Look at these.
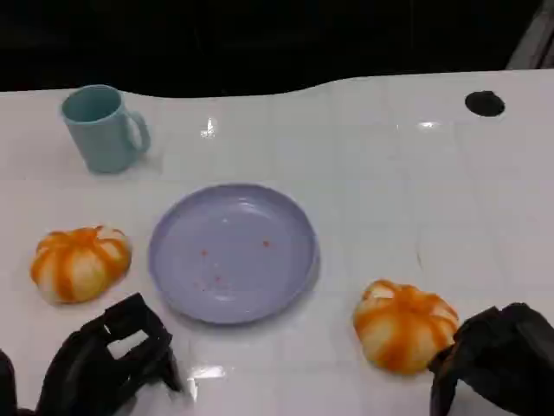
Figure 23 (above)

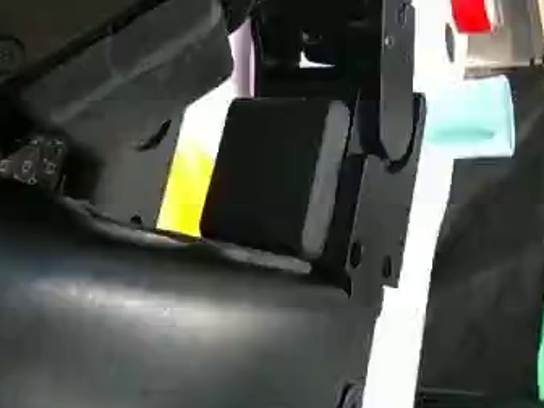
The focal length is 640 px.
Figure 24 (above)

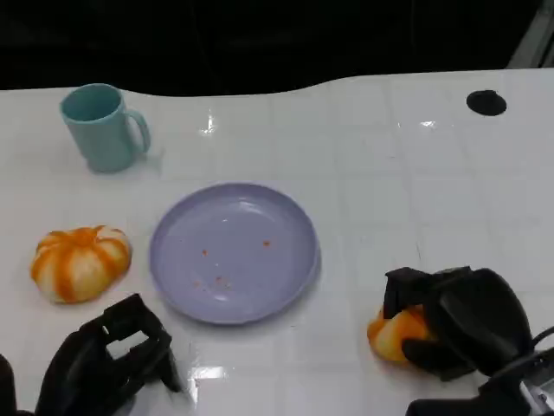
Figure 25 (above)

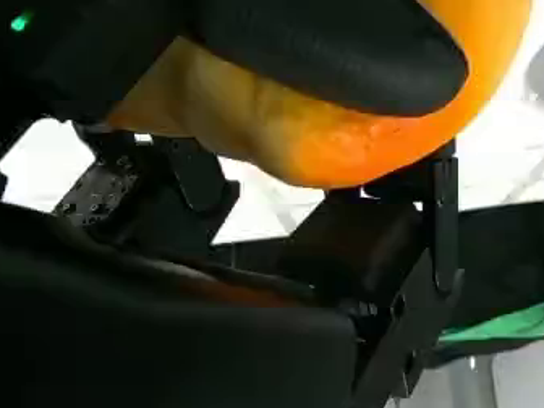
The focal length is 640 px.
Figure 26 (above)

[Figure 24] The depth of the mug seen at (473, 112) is 56.3 centimetres.
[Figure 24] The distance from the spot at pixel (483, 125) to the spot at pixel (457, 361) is 51.6 centimetres.
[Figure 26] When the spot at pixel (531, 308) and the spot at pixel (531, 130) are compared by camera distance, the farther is the spot at pixel (531, 308).
